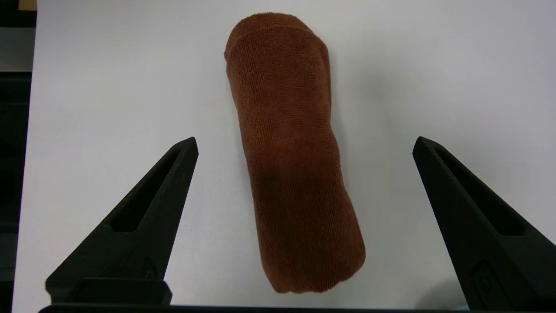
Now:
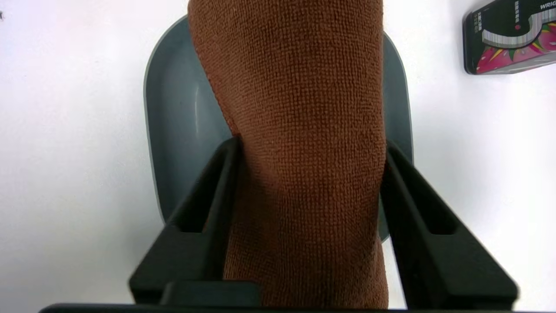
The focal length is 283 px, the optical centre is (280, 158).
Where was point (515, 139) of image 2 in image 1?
out of view
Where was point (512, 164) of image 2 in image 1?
out of view
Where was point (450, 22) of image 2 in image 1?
out of view
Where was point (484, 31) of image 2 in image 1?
out of view
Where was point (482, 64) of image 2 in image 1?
out of view
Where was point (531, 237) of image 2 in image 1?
out of view
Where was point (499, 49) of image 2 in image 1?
out of view
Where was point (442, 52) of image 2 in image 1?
out of view
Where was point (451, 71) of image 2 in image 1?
out of view
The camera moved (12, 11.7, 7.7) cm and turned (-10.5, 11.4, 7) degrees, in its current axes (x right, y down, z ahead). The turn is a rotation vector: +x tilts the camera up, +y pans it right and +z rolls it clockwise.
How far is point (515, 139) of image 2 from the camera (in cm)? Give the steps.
Same point in image 1: out of view, so can't triangulate
Depth ≈ 21.7 cm
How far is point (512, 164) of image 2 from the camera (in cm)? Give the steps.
Same point in image 1: out of view, so can't triangulate
Depth ≈ 21.6 cm
